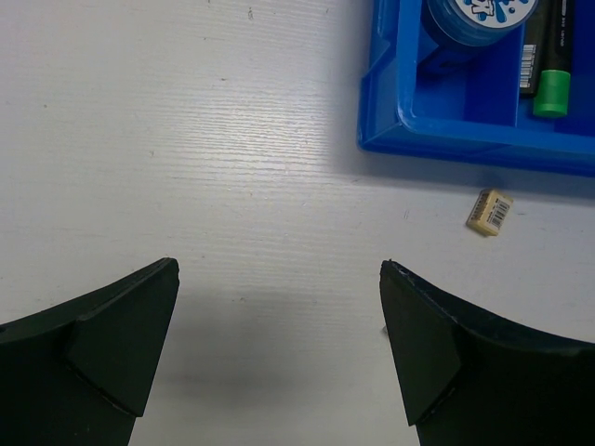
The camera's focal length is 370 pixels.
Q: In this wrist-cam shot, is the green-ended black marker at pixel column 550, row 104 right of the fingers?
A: yep
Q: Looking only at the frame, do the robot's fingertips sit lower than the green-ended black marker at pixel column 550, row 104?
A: yep
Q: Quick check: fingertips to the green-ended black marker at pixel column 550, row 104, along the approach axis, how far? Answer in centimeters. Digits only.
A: 17.1
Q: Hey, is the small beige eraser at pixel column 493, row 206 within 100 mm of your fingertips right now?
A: nope
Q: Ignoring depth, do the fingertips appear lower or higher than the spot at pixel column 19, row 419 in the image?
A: higher
